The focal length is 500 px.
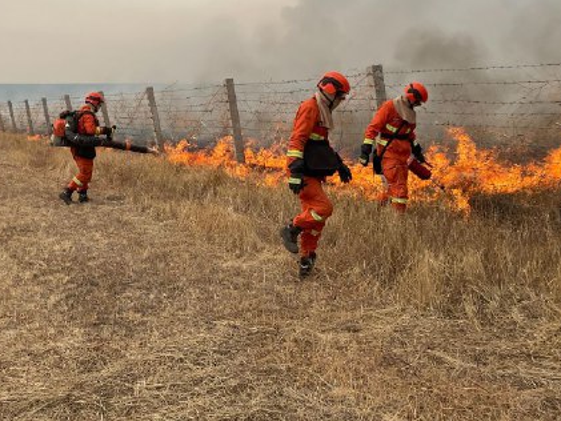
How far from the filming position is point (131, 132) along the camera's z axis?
15628 mm

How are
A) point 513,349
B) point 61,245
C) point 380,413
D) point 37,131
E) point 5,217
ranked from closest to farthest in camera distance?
point 380,413, point 513,349, point 61,245, point 5,217, point 37,131

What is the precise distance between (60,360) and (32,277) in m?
1.82

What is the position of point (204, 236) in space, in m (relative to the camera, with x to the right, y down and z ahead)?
(-0.96, 0.30, 6.18)

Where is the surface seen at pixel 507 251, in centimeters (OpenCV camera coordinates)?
(196, 33, 465)

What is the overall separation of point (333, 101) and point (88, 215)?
449cm

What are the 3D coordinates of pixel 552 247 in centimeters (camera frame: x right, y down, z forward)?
(242, 30, 480)

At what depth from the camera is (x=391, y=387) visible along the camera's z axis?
3152 mm

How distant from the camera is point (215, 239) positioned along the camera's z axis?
6031 millimetres

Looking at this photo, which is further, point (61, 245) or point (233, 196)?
point (233, 196)

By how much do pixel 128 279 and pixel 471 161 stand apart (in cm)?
582

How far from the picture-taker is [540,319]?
13.1 ft

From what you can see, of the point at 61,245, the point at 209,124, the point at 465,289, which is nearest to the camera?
the point at 465,289

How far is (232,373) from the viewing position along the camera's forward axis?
3.28m

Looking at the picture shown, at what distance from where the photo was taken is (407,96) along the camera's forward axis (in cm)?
609

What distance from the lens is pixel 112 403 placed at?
117 inches

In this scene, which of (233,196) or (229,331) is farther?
(233,196)

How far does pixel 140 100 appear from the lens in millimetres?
13623

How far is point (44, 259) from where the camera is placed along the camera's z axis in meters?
5.43

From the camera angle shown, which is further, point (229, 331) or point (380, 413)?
point (229, 331)

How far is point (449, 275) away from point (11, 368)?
3.42m

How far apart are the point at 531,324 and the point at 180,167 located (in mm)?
7940

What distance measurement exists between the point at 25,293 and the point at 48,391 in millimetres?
1776
